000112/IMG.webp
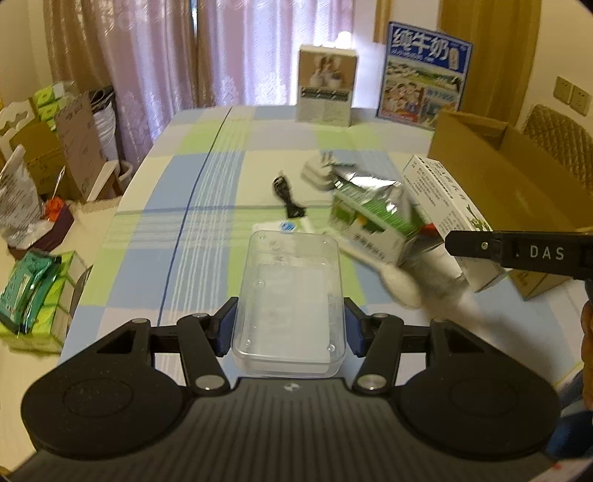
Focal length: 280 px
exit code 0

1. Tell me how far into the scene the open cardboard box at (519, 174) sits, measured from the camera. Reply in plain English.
I'd estimate 266 millimeters.
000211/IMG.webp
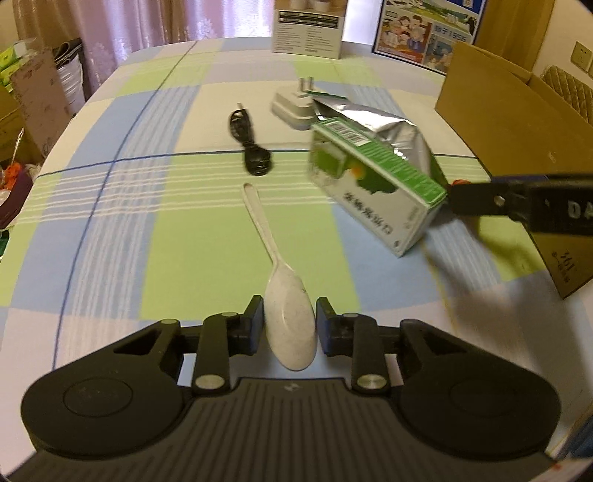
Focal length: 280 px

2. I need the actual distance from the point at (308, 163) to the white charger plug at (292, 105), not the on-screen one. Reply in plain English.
Just about 90 millimeters.
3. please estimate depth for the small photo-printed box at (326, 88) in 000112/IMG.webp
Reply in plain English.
Maybe 554 millimeters.
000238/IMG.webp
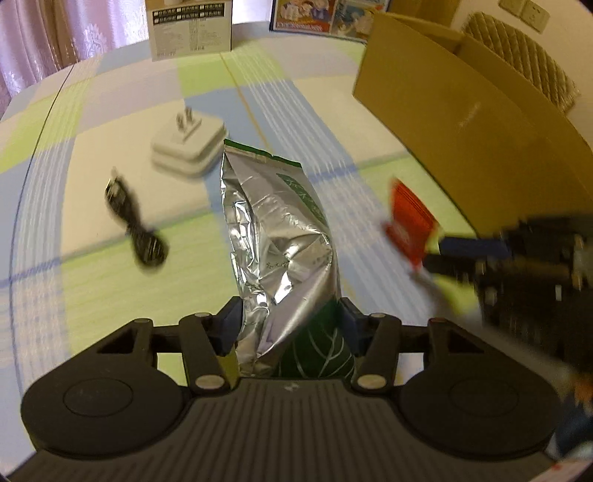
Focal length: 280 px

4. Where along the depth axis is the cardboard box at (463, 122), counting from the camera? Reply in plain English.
Maybe 205 millimeters.
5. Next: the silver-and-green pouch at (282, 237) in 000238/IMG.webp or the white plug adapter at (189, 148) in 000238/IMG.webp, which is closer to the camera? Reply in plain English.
That's the silver-and-green pouch.
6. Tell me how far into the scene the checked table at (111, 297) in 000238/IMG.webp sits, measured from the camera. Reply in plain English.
Estimated at 170 millimeters.
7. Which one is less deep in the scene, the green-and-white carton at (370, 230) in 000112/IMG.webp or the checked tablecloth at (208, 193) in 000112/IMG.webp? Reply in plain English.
Should be the green-and-white carton.
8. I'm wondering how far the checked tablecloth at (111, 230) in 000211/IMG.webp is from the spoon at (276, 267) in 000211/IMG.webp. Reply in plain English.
~145 millimeters
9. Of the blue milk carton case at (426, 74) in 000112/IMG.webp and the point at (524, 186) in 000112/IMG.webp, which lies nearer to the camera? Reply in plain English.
Looks like the point at (524, 186) in 000112/IMG.webp.
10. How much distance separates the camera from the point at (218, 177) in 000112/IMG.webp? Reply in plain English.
The point at (218, 177) in 000112/IMG.webp sits about 443 millimeters away.
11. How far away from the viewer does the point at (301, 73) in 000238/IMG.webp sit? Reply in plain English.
Roughly 344 millimeters from the viewpoint.
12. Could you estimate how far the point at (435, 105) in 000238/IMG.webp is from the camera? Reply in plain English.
It's roughly 226 millimeters from the lens.
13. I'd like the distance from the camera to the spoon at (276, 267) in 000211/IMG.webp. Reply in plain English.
Its depth is about 182 millimeters.
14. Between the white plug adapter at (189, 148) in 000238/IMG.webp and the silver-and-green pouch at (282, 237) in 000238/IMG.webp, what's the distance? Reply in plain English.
About 130 millimeters, straight-line.
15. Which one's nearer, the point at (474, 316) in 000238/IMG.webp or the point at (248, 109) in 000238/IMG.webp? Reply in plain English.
The point at (474, 316) in 000238/IMG.webp is the nearer one.
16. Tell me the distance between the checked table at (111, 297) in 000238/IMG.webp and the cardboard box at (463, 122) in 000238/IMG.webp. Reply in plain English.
Roughly 329 millimeters in a straight line.
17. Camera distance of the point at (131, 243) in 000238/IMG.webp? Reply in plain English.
Looks like 193 millimeters.
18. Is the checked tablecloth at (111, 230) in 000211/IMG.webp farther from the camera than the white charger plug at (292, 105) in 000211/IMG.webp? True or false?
False
